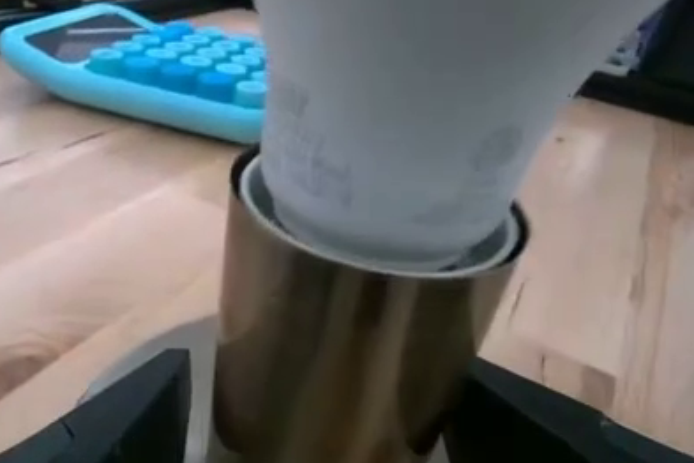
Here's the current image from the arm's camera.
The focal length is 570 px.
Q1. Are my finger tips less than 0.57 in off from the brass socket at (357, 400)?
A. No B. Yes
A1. A

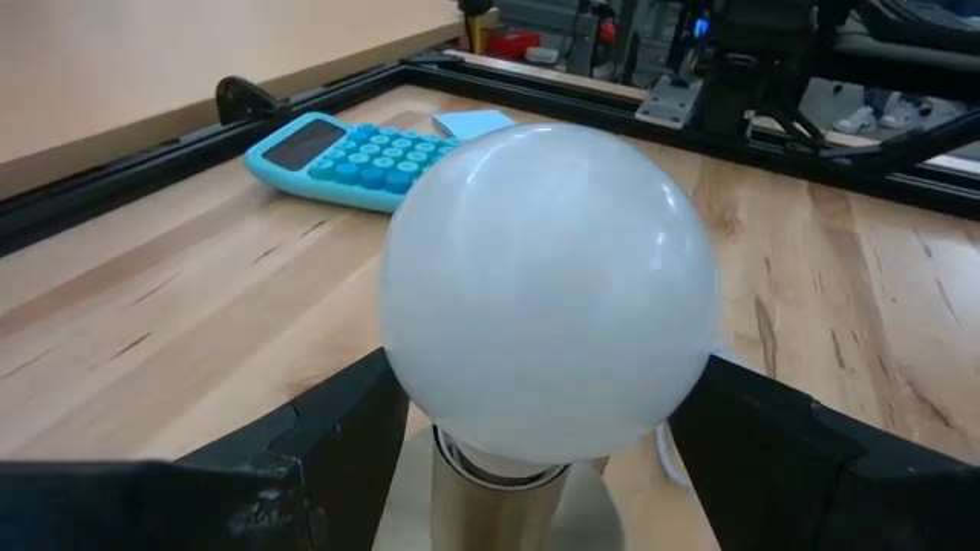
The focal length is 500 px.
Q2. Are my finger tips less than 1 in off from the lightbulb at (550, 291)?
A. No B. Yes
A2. A

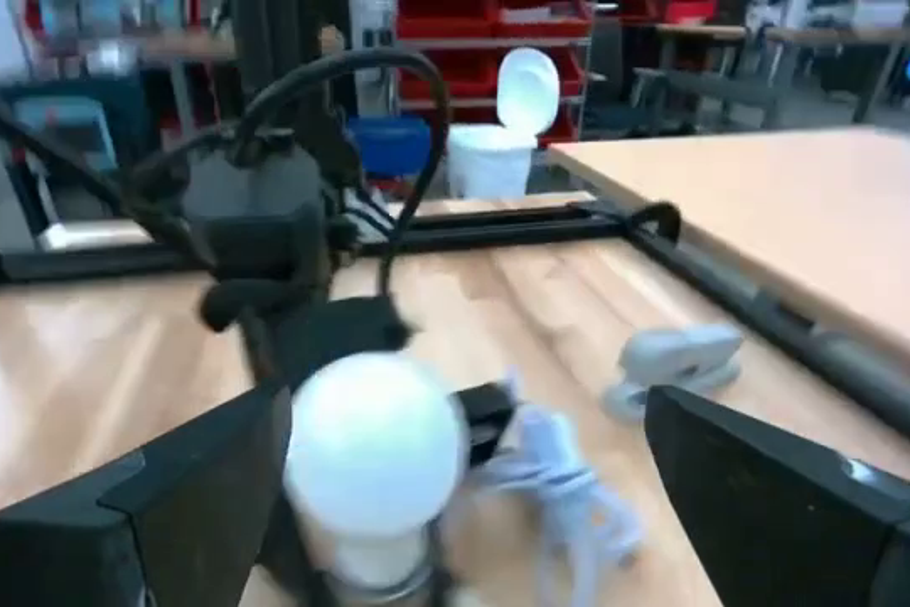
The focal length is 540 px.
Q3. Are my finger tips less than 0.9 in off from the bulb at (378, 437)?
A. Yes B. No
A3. B

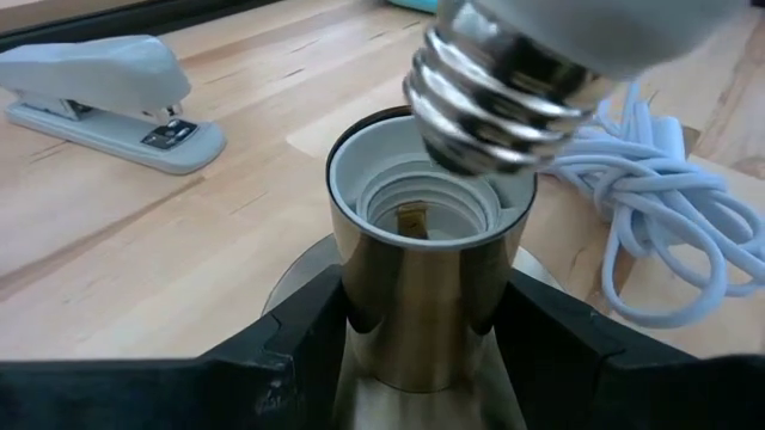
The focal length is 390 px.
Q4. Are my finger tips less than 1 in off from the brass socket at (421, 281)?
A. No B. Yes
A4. A

